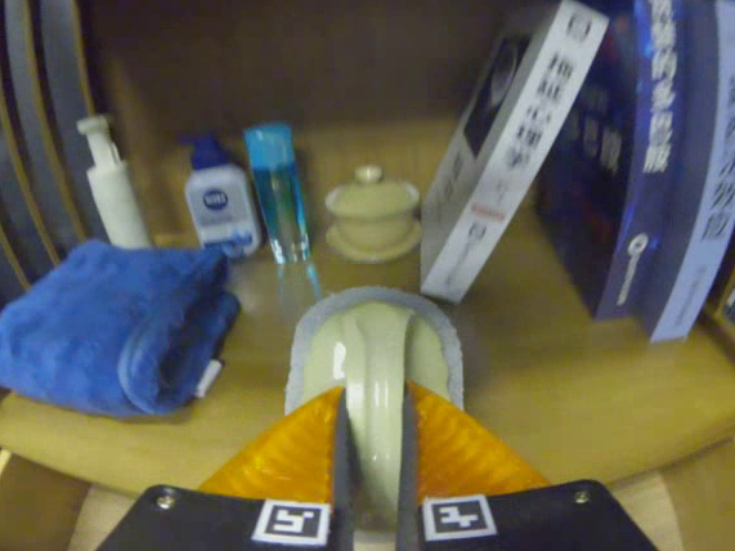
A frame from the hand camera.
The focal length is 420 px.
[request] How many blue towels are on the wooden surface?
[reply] There is one blue towel.
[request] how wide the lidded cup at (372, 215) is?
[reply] 3.0 in.
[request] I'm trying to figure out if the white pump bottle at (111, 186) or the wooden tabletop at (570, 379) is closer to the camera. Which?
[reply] The wooden tabletop.
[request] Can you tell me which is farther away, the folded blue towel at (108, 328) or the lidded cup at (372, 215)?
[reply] The lidded cup.
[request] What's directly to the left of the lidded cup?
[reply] the clear teal bottle
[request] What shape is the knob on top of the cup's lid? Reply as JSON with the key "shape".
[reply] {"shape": "round"}
